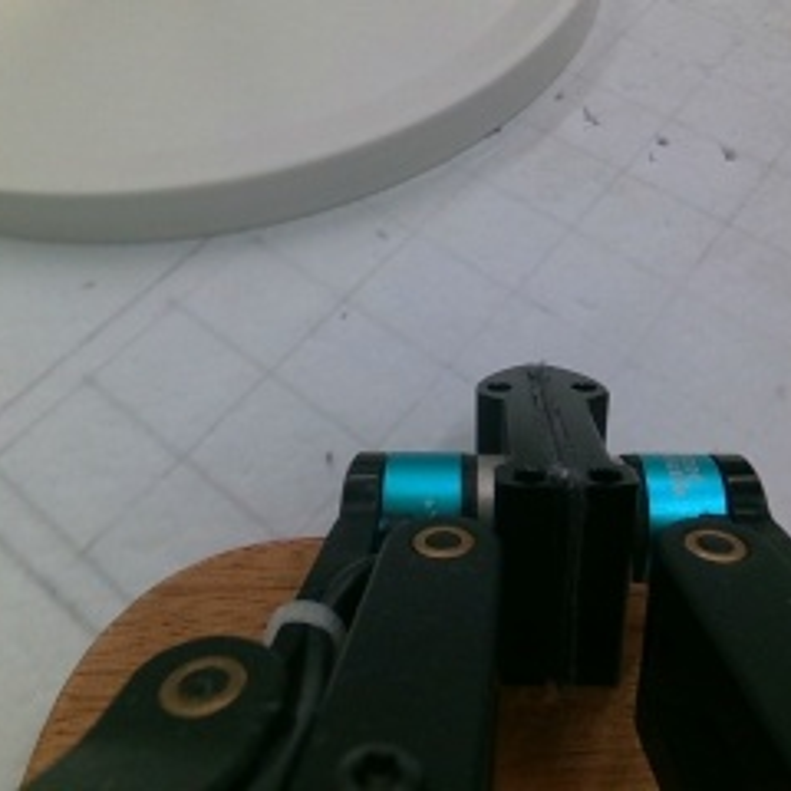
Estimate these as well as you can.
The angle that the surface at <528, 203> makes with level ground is 0°.
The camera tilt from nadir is 30°.
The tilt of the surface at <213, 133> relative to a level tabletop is 1°.
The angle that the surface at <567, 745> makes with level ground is 22°.
